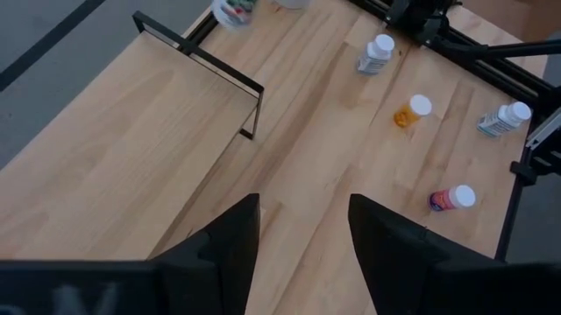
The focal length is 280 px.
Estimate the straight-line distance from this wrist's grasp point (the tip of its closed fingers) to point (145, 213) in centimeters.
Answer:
28.6

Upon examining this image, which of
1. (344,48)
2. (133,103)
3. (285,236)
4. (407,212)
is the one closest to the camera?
(133,103)

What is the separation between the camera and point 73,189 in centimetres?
32.8

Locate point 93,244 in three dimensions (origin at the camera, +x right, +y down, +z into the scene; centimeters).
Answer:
(-21.2, 9.5, 31.6)

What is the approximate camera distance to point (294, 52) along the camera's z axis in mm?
615

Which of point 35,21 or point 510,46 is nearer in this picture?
point 510,46

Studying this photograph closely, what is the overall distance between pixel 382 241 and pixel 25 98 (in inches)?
69.63

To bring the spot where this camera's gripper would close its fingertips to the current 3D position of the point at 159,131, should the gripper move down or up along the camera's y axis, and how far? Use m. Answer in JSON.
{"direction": "up", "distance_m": 0.056}

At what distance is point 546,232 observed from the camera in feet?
4.742

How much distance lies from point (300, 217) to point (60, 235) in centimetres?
34.3

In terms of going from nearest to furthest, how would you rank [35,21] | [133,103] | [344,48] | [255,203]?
[255,203] → [133,103] → [344,48] → [35,21]

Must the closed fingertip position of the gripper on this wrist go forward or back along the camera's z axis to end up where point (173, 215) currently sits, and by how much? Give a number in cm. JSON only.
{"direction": "forward", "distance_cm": 22.9}

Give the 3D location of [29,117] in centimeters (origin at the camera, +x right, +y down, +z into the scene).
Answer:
(-116.3, -19.6, 129.1)

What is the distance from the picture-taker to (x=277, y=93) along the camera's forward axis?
1.899ft

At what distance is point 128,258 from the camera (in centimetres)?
31.8

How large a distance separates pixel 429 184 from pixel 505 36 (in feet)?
1.634

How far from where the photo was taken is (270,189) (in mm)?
518

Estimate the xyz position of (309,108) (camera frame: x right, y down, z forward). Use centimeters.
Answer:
(5.6, -10.7, 58.1)

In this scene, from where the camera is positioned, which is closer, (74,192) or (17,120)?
(74,192)

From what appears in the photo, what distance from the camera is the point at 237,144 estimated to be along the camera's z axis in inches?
20.98

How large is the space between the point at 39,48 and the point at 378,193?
174.5cm

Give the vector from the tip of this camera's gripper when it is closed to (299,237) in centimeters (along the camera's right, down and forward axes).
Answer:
(2.0, 11.7, 39.1)

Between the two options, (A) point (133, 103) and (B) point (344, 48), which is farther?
(B) point (344, 48)

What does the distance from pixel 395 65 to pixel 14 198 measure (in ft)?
2.314

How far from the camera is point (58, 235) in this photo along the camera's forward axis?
0.312m

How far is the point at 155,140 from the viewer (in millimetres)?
361

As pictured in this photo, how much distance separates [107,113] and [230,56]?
29.9cm
